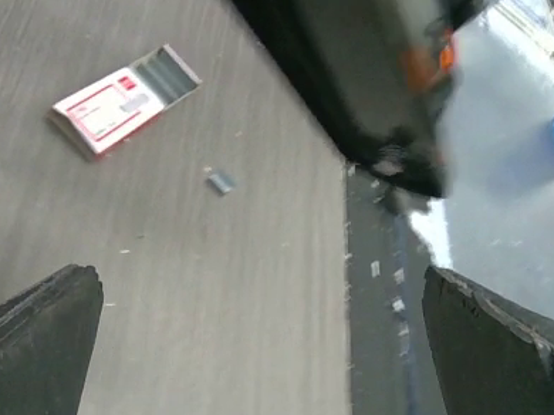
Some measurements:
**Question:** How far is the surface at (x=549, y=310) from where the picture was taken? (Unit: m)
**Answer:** 0.588

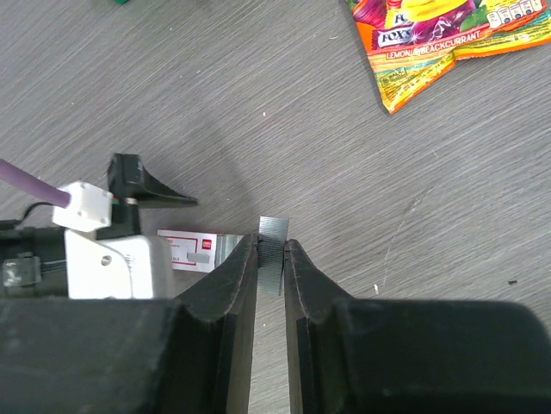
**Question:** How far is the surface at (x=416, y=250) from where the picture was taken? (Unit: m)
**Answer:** 0.284

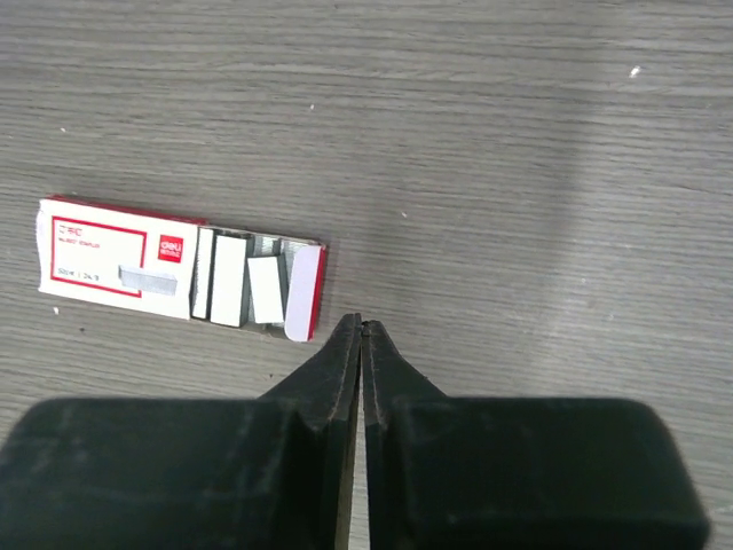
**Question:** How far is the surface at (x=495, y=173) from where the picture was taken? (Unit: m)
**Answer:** 0.162

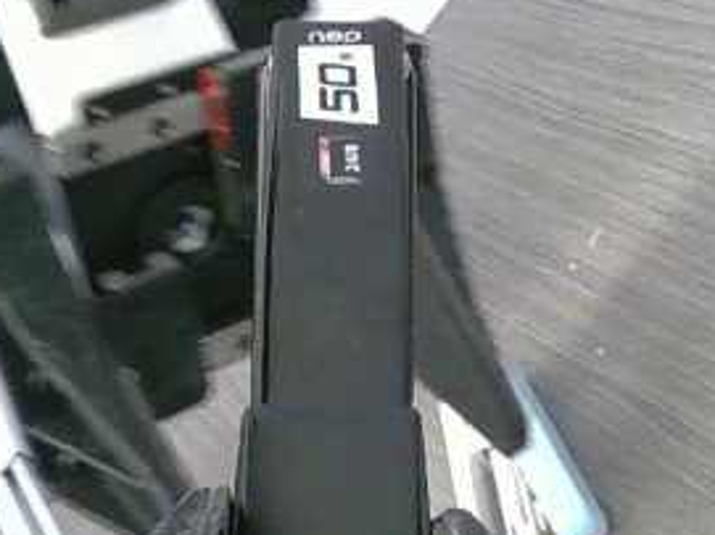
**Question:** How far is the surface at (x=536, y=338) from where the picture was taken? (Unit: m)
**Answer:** 0.502

